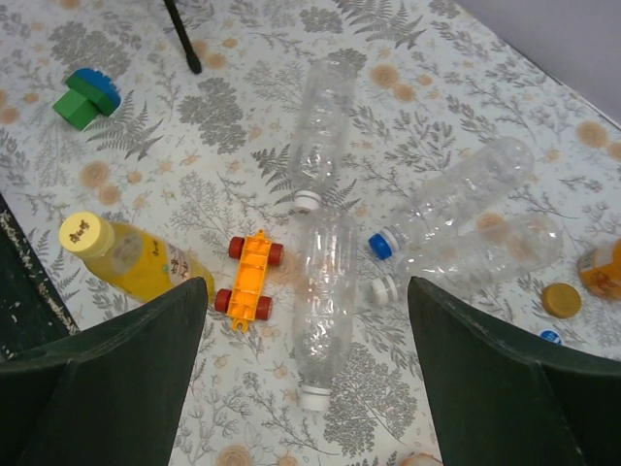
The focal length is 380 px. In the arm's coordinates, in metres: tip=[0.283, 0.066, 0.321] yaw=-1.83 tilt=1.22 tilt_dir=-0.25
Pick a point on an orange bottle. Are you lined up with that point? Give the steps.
Orange bottle: at (600, 266)
Where the gripper would land if lowered straight down: (313, 341)
Gap right in the image ≈ 0.314 m
Gap up in the image ≈ 0.079 m
Image right, in the arm's axes = (cos(yaw), sin(yaw)) = (cos(-1.83), sin(-1.83)) = (-0.256, -0.967)
Image up, in the arm's axes = (-sin(yaw), cos(yaw)) = (0.967, -0.256)
Move = gap right × image right + gap up × image up = 0.314 × (-0.256, -0.967) + 0.079 × (0.967, -0.256) = (-0.004, -0.324) m
Target = tip + move = (0.283, 0.066) + (-0.004, -0.324) = (0.279, -0.258) m
Length of the move = √((-0.004)² + (-0.324)²) = 0.324 m
Lined up (within 0.02 m)? 0.324 ≥ 0.02, so no
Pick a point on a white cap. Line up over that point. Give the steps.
White cap: at (313, 397)
Where the gripper would land if lowered straight down: (313, 341)
Gap right in the image ≈ 0.001 m
Gap up in the image ≈ -0.055 m
Image right, in the arm's axes = (cos(yaw), sin(yaw)) = (cos(-1.83), sin(-1.83)) = (-0.256, -0.967)
Image up, in the arm's axes = (-sin(yaw), cos(yaw)) = (0.967, -0.256)
Move = gap right × image right + gap up × image up = 0.001 × (-0.256, -0.967) + (-0.055) × (0.967, -0.256) = (-0.053, 0.013) m
Target = tip + move = (0.283, 0.066) + (-0.053, 0.013) = (0.230, 0.079) m
Length of the move = √((-0.053)² + 0.013²) = 0.055 m
Lined up before moving (within 0.02 m)? 0.055 ≥ 0.02, so no
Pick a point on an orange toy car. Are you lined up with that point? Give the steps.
Orange toy car: at (243, 303)
Where the gripper would land if lowered straight down: (313, 341)
Gap right in the image ≈ -0.080 m
Gap up in the image ≈ 0.043 m
Image right, in the arm's axes = (cos(yaw), sin(yaw)) = (cos(-1.83), sin(-1.83)) = (-0.256, -0.967)
Image up, in the arm's axes = (-sin(yaw), cos(yaw)) = (0.967, -0.256)
Move = gap right × image right + gap up × image up = -0.080 × (-0.256, -0.967) + 0.043 × (0.967, -0.256) = (0.062, 0.066) m
Target = tip + move = (0.283, 0.066) + (0.062, 0.066) = (0.345, 0.132) m
Length of the move = √(0.062² + 0.066²) = 0.091 m
Lined up (within 0.02 m)? 0.091 ≥ 0.02, so no
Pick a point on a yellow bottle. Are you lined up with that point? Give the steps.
Yellow bottle: at (143, 266)
Where the gripper would land if lowered straight down: (313, 341)
Gap right in the image ≈ -0.132 m
Gap up in the image ≈ 0.046 m
Image right, in the arm's axes = (cos(yaw), sin(yaw)) = (cos(-1.83), sin(-1.83)) = (-0.256, -0.967)
Image up, in the arm's axes = (-sin(yaw), cos(yaw)) = (0.967, -0.256)
Move = gap right × image right + gap up × image up = -0.132 × (-0.256, -0.967) + 0.046 × (0.967, -0.256) = (0.078, 0.116) m
Target = tip + move = (0.283, 0.066) + (0.078, 0.116) = (0.361, 0.182) m
Length of the move = √(0.078² + 0.116²) = 0.140 m
Lined up (within 0.02 m)? 0.140 ≥ 0.02, so no
